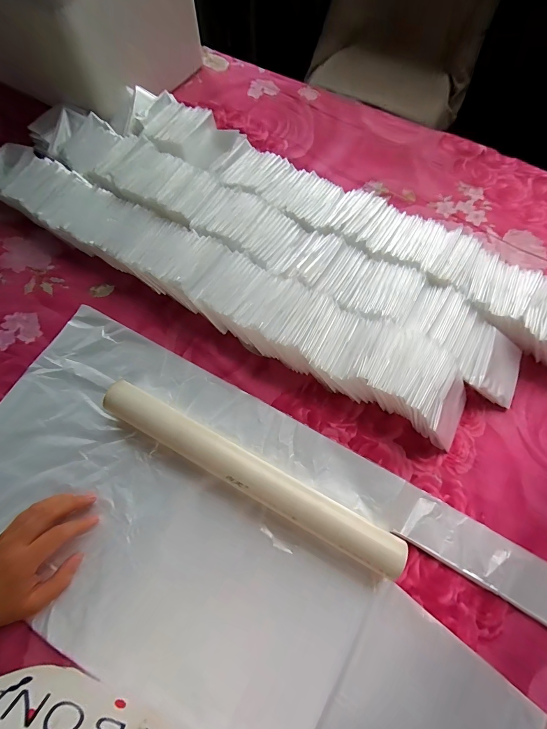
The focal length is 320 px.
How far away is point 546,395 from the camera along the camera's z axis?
15.95 inches

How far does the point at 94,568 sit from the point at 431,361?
0.427 metres

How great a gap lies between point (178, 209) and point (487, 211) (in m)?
0.477

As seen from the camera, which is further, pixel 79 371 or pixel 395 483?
pixel 79 371

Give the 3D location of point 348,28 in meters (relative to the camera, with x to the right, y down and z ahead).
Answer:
(0.229, -1.024, 0.980)

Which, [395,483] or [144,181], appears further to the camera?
[144,181]

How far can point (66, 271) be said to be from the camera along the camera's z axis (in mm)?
455

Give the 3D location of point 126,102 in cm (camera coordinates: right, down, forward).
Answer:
(-23.2, -41.5, 50.9)

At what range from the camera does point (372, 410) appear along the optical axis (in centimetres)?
40.3

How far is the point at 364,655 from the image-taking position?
0.317m

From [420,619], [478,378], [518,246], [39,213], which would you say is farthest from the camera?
[518,246]

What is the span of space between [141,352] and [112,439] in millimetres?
114

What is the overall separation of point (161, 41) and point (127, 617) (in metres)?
0.801

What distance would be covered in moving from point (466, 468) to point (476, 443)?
3.4 cm

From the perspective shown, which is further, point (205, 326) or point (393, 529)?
point (205, 326)

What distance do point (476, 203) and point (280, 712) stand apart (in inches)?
27.62

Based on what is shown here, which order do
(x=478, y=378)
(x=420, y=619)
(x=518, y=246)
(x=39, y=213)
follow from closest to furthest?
(x=420, y=619) → (x=478, y=378) → (x=39, y=213) → (x=518, y=246)

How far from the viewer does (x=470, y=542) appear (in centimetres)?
34.7

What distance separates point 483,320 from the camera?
408mm

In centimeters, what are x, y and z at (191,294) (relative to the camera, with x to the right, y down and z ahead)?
(-10.4, -8.8, 40.7)

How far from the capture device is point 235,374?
422 mm

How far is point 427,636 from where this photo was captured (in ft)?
1.044

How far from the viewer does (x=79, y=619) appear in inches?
12.37
